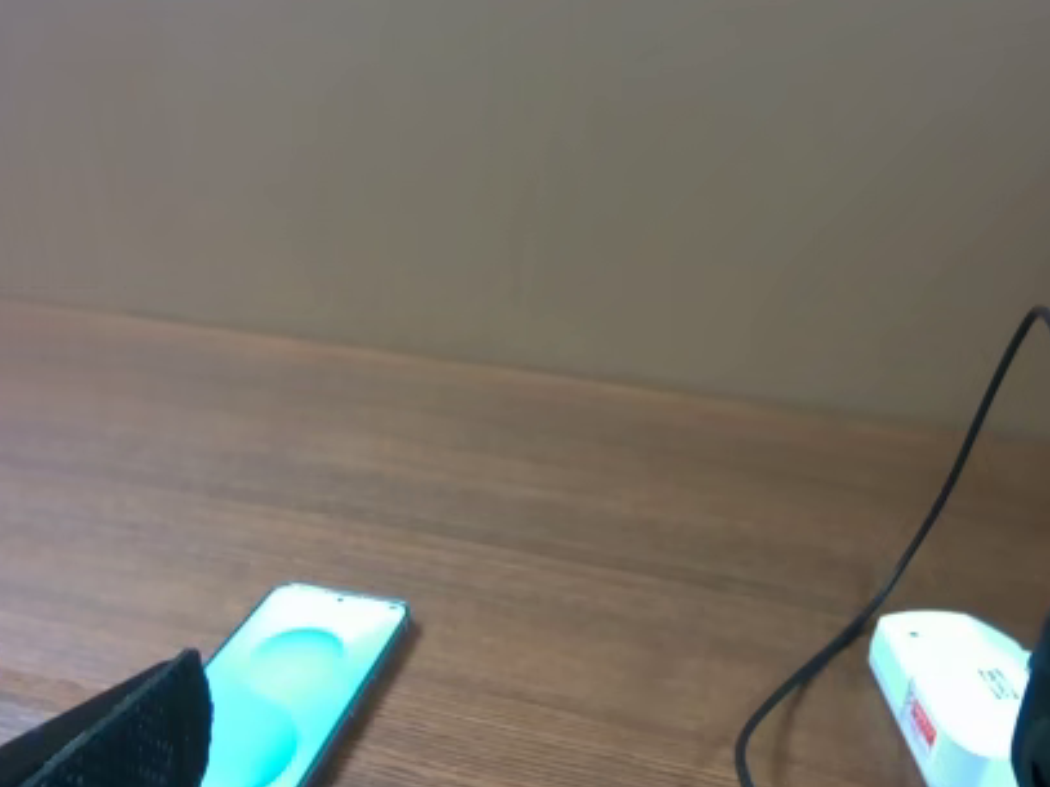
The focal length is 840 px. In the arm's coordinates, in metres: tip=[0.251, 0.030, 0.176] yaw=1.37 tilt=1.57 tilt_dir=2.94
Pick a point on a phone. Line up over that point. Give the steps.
Phone: pixel (292, 669)
Spot straight below the gripper: below the picture
Gap right in the picture ≈ -0.118 m
Gap up in the picture ≈ 0.189 m
Picture right, in the arm's axes = (cos(yaw), sin(yaw)) = (cos(1.37), sin(1.37)) = (0.199, 0.980)
Picture up, in the arm's axes = (-sin(yaw), cos(yaw)) = (-0.980, 0.199)
Move = gap right × picture right + gap up × picture up = -0.118 × (0.199, 0.980) + 0.189 × (-0.980, 0.199) = (-0.209, -0.078) m
New position = tip + move = (0.251, 0.030) + (-0.209, -0.078) = (0.042, -0.048) m
Distance to move = √((-0.209)² + (-0.078)²) = 0.223 m
Lined up before moving (within 0.02 m)? 0.223 ≥ 0.02, so no
